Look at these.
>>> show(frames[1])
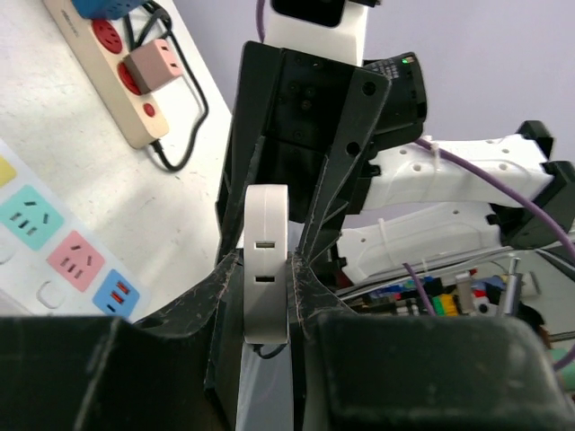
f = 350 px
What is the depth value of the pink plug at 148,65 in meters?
0.360 meters
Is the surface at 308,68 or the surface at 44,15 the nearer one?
the surface at 308,68
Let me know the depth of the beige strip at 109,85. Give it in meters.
0.358 meters
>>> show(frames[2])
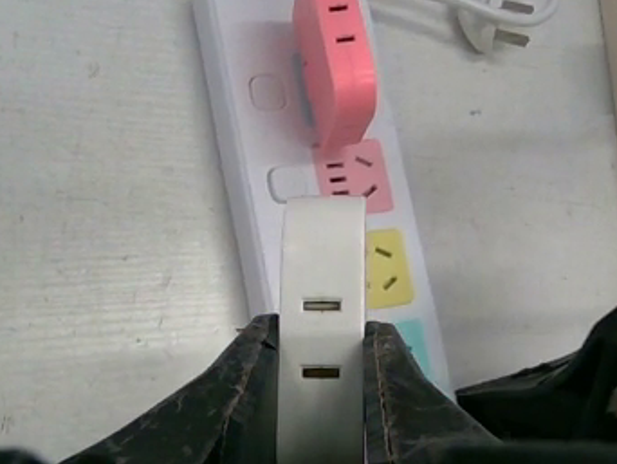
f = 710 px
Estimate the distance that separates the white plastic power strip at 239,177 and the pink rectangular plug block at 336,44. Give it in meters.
0.072 meters
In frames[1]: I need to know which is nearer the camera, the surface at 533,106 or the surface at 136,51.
the surface at 136,51
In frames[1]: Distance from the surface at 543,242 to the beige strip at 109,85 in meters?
0.507 meters
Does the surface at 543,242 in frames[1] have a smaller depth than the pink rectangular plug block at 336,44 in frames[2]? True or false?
false
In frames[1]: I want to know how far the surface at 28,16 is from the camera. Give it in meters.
0.312 meters
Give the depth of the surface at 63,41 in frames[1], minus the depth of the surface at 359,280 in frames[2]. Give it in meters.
0.204 meters
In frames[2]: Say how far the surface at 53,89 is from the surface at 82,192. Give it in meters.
0.047 meters
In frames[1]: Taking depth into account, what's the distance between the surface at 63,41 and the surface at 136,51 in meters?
0.066 meters
